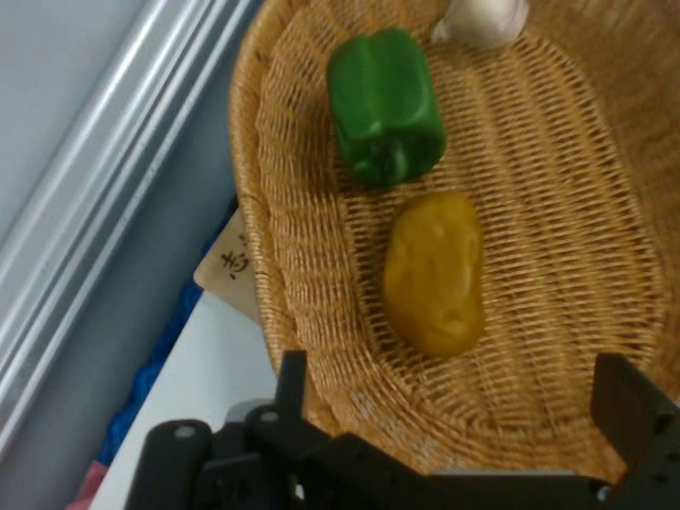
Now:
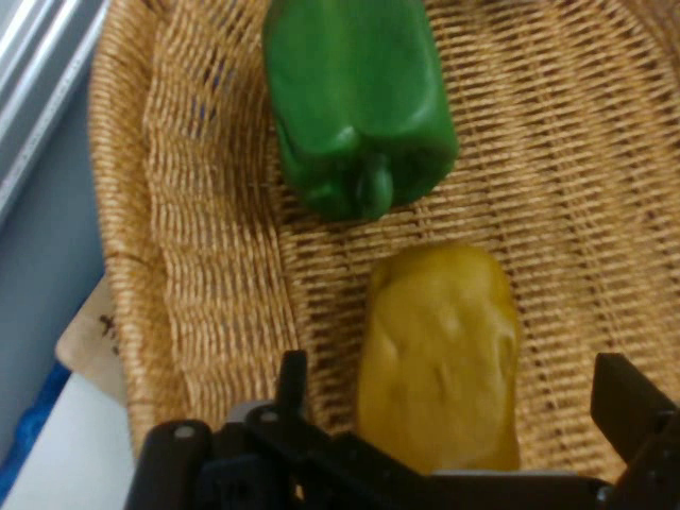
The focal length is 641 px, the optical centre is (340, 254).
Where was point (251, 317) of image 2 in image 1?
[318, 248]
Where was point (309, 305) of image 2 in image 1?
[355, 241]
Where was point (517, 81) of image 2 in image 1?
[490, 98]
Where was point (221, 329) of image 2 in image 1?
[300, 253]
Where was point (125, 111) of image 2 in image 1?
[247, 118]
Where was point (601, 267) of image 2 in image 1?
[544, 211]
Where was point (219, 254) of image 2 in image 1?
[298, 210]
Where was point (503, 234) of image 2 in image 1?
[480, 193]
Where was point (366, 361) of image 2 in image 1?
[389, 258]
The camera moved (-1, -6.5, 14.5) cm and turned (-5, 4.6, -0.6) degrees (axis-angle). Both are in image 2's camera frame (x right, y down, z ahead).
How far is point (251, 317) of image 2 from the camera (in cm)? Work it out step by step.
Match in image 1: (318, 248)
Lens distortion: small
With the camera's turn undone = (318, 248) rotated by (5, -4.6, 0.6) degrees = (266, 191)
Parallax in y = 191 - 317 = -126 px
Pixels from centre = 191 - 254 = -63 px
Depth = (focal length * move down - pixels from centre * move ahead) / parallax = (641 * (-6.5) - (-63) * 14.5) / (-126) = (-4166.5 - (-913.5)) / (-126) = -3253 / (-126) = 25.8 cm
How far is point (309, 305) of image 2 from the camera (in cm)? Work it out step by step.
Match in image 1: (355, 241)
Lens distortion: small
With the camera's turn undone = (355, 241) rotated by (5, -4.6, 0.6) degrees = (304, 185)
Parallax in y = 185 - 305 = -120 px
Pixels from centre = 185 - 254 = -69 px
Depth = (focal length * move down - pixels from centre * move ahead) / parallax = (641 * (-6.5) - (-69) * 14.5) / (-120) = (-4166.5 - (-1000.5)) / (-120) = -3166 / (-120) = 26.4 cm
